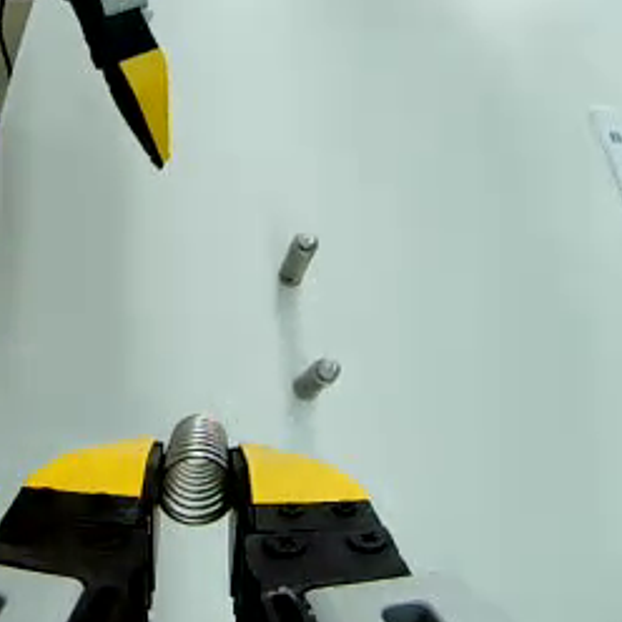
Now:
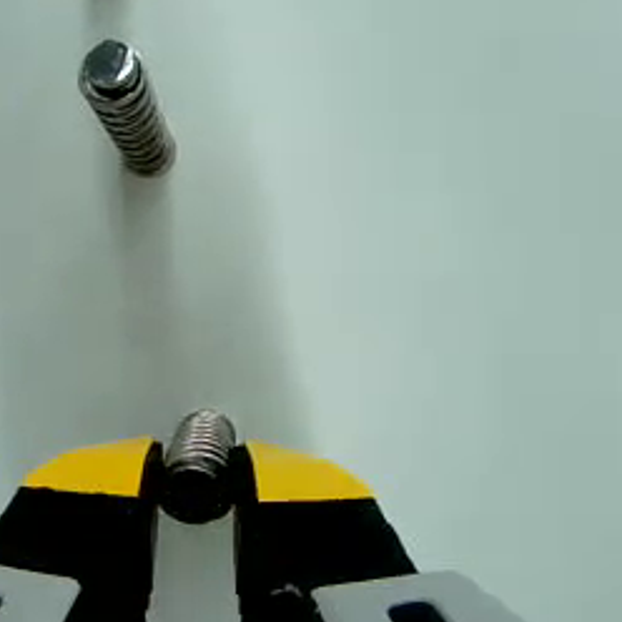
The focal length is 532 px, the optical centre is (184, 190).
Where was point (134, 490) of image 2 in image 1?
on the gripper
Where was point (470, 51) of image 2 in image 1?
[465, 343]
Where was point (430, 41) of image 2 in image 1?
[446, 337]
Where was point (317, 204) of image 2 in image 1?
[381, 420]
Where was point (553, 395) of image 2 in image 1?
[484, 515]
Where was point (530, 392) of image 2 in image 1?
[473, 513]
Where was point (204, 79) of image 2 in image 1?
[334, 353]
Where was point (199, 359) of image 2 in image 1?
hidden
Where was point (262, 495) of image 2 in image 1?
on the gripper
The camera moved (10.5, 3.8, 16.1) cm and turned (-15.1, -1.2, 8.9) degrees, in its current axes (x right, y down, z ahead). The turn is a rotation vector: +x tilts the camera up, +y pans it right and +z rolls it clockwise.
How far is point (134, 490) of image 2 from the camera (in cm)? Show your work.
Match in image 1: it moves with the camera, so can't triangulate
Depth: about 8.3 cm
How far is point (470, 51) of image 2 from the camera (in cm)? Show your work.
Match in image 1: (465, 343)
Lens distortion: too large to triangulate
Depth: about 16.7 cm
